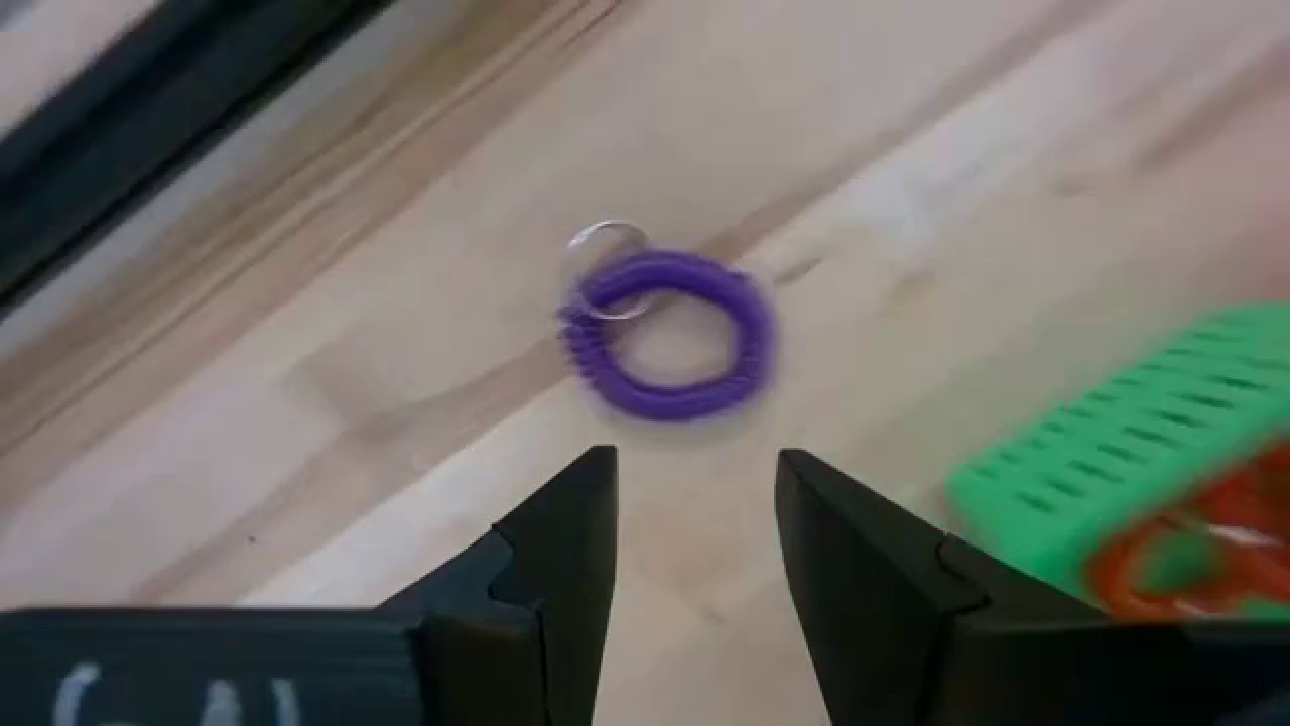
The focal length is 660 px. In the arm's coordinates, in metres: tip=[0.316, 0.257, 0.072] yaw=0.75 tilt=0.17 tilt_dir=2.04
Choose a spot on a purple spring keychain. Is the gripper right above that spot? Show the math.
Purple spring keychain: at (670, 333)
Where the gripper would land: (679, 401)
Error right in the image: about -0.003 m
Error up in the image: about 0.018 m
Image right, in the arm's axes = (cos(yaw), sin(yaw)) = (cos(0.75), sin(0.75)) = (0.732, 0.682)
Image up, in the arm's axes = (-sin(yaw), cos(yaw)) = (-0.682, 0.732)
Move = error right * image right + error up * image up = -0.003 * (0.732, 0.682) + 0.018 * (-0.682, 0.732) = (-0.014, 0.011) m
Target = tip + move = (0.316, 0.257) + (-0.014, 0.011) = (0.302, 0.268) m
Length of the move = sqrt((-0.014)^2 + 0.011^2) = 0.018 m
Lined up (within 0.02 m)? 0.018 < 0.02, so yes
